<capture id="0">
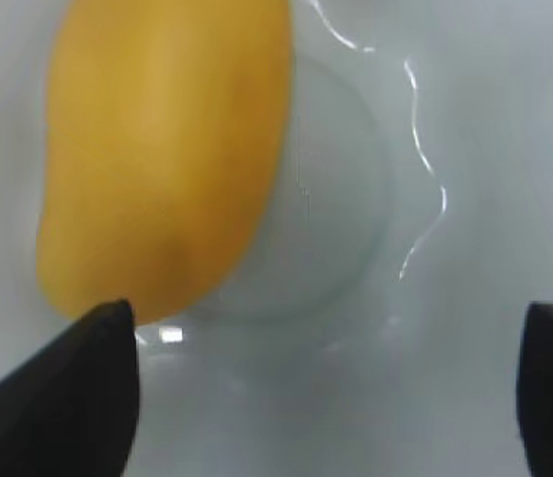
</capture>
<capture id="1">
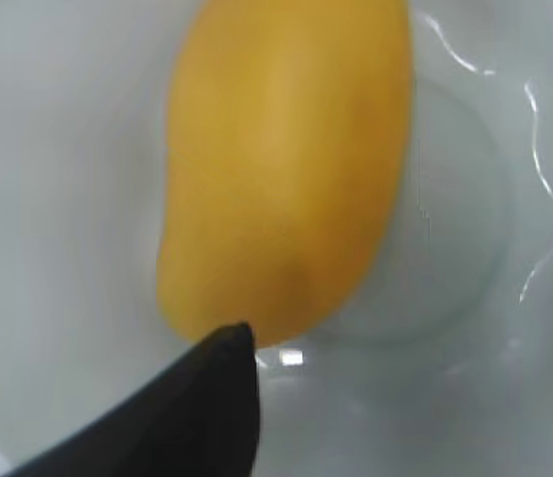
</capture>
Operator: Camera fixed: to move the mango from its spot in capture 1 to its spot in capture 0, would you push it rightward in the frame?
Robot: no
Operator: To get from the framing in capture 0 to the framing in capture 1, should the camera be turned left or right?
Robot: left
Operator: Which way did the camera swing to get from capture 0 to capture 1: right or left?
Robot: left
